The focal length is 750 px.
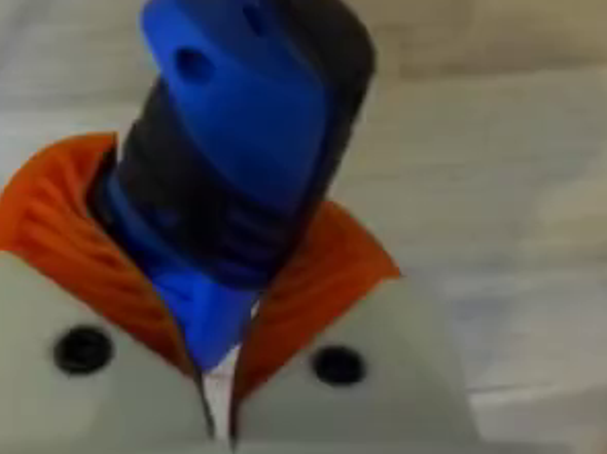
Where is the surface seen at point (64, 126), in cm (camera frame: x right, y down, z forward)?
(-9.6, -4.1, 29.3)

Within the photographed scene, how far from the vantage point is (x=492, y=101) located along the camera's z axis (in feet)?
1.026

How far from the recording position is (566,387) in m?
0.359

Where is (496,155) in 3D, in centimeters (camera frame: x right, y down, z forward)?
(7.9, -3.0, 32.1)

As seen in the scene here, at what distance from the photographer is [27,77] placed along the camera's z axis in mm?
284

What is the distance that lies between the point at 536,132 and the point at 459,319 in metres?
0.086

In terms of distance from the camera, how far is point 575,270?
34.2 centimetres

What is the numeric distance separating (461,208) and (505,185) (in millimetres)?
20

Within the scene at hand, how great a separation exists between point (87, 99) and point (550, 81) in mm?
186

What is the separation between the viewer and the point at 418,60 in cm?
30.3

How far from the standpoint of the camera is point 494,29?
11.92 inches

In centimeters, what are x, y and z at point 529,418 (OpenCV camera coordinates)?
(10.0, 8.5, 36.1)

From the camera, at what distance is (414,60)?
303mm

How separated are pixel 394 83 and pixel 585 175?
0.298 feet

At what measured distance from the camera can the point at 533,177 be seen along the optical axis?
0.326 m

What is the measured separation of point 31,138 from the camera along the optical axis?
29.2 cm

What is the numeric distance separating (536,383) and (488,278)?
56 mm
